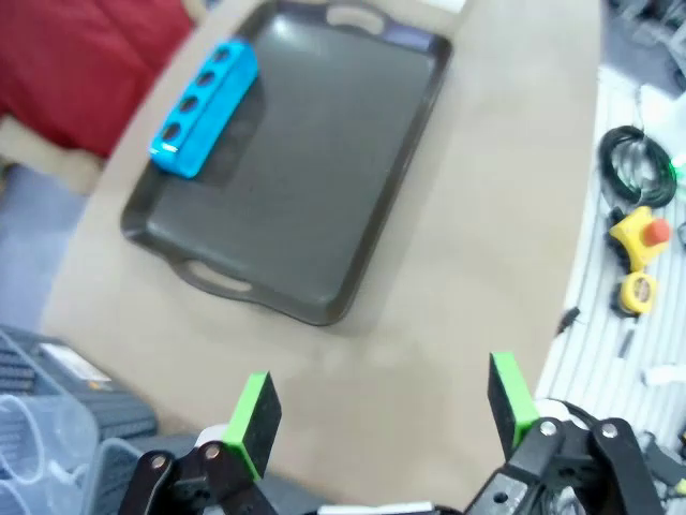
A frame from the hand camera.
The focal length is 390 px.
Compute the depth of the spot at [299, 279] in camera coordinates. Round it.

From the look of it, the spot at [299, 279] is 16 inches from the camera.

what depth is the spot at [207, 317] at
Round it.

Seen from the camera, the spot at [207, 317] lies at a depth of 16 inches.

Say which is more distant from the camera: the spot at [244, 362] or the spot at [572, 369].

Between the spot at [244, 362] and the spot at [572, 369], the greater distance from the camera belongs to the spot at [572, 369].

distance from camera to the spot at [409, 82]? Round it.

The camera sees the spot at [409, 82] at a depth of 17 inches.

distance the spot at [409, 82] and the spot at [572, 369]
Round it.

The estimated distance from the spot at [572, 369] to the spot at [409, 82] is 18 inches.

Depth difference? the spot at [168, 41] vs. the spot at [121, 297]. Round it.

Taking the spot at [121, 297] as the reference, the spot at [168, 41] is farther away by 5 inches.

